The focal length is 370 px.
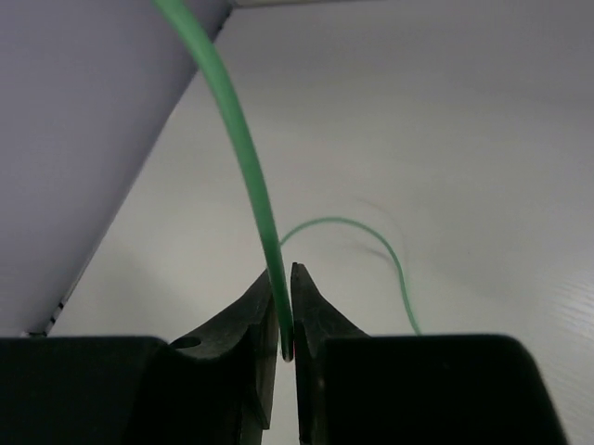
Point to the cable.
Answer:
[238, 139]

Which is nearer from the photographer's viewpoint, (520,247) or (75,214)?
(520,247)

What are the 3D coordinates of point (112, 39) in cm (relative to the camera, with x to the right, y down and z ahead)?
(-30.8, -30.8, 60.1)

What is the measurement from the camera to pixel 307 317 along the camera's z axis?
0.293 ft

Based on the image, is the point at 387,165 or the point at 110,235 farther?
the point at 110,235

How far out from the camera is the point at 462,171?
1.077ft

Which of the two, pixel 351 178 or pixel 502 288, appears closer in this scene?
pixel 502 288

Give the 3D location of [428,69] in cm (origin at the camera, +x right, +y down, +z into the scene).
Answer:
(13.8, -16.7, 38.9)

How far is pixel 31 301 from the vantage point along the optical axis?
0.660m

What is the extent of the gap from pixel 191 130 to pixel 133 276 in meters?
0.250

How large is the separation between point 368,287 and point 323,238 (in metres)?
0.074

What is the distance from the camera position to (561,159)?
288mm

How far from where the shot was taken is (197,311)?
44.6 cm

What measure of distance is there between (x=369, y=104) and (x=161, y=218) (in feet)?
1.136

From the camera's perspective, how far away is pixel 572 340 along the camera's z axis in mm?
245

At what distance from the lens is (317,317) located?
0.294ft

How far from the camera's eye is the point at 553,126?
0.300 meters

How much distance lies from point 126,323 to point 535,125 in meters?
0.537
